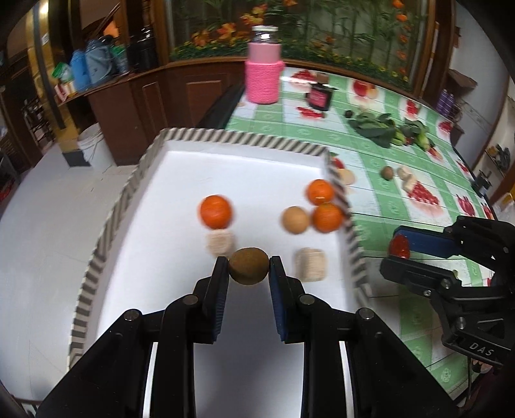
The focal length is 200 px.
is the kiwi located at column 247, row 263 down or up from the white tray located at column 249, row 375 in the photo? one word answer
Up.
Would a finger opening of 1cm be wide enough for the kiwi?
No.
